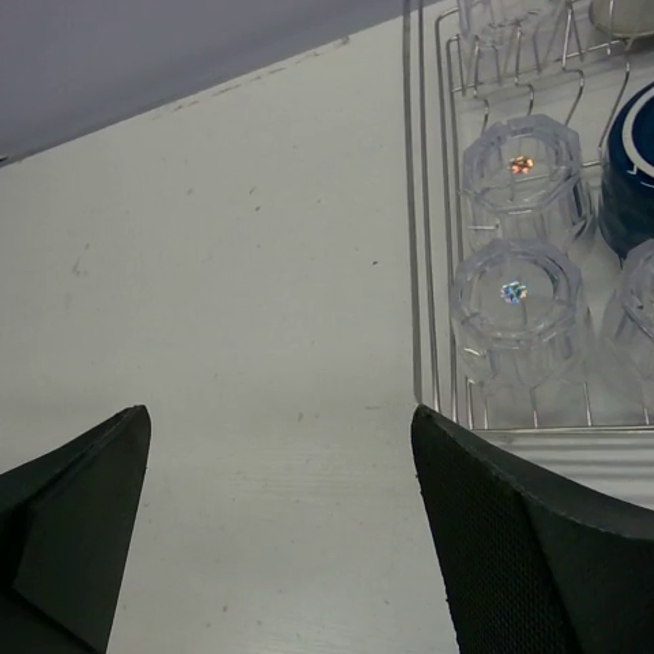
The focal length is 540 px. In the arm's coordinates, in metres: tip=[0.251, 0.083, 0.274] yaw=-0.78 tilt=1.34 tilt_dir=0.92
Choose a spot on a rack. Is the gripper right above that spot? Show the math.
Rack: pixel (590, 71)
Going straight down, the gripper lands at: (471, 504)
Gap right in the image ≈ 0.142 m
Gap up in the image ≈ 0.327 m
Image right, in the arm's axes = (cos(yaw), sin(yaw)) = (cos(-0.78), sin(-0.78)) = (0.711, -0.703)
Image up, in the arm's axes = (-sin(yaw), cos(yaw)) = (0.703, 0.711)
Move = gap right × image right + gap up × image up = 0.142 × (0.711, -0.703) + 0.327 × (0.703, 0.711) = (0.331, 0.133) m
Target = tip + move = (0.251, 0.083) + (0.331, 0.133) = (0.582, 0.216) m
Length of the move = √(0.331² + 0.133²) = 0.357 m
Lined up (within 0.02 m)? 0.357 ≥ 0.02, so no
